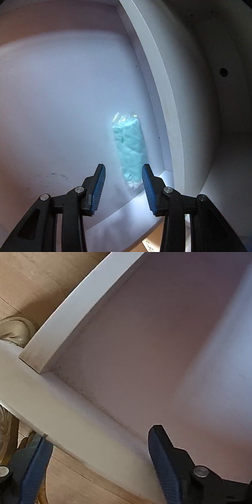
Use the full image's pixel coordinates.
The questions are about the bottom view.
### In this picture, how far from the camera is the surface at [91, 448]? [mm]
I'd estimate 98 mm.

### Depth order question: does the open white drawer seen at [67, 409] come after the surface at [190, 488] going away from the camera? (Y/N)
Y.

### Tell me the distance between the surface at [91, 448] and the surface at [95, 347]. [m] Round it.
Estimated: 0.12 m.

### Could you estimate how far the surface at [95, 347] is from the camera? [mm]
I'd estimate 202 mm.

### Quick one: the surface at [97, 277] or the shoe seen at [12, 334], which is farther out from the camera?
That would be the shoe seen at [12, 334].

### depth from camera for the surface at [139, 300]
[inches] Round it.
8 in, roughly.

